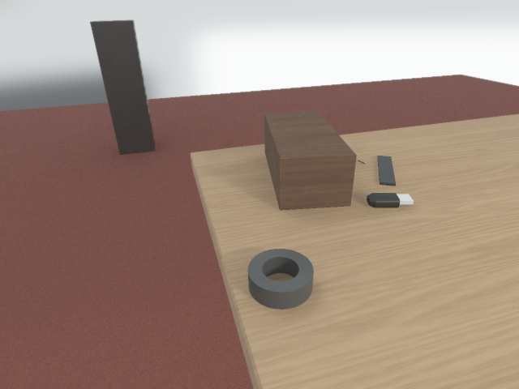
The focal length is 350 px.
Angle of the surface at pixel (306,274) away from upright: 90°
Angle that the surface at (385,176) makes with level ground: 0°
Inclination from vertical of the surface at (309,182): 0°
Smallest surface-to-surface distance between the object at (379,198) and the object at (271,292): 148 millimetres
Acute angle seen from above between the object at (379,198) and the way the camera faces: 88°
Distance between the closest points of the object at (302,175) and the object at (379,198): 22 millimetres
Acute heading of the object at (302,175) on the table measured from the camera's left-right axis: 85°
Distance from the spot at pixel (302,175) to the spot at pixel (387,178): 153 millimetres
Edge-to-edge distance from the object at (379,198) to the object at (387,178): 41 millimetres
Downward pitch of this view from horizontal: 28°
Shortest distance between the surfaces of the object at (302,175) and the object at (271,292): 101 millimetres
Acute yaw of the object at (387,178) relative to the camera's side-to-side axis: 75°
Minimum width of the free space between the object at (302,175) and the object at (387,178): 58 millimetres
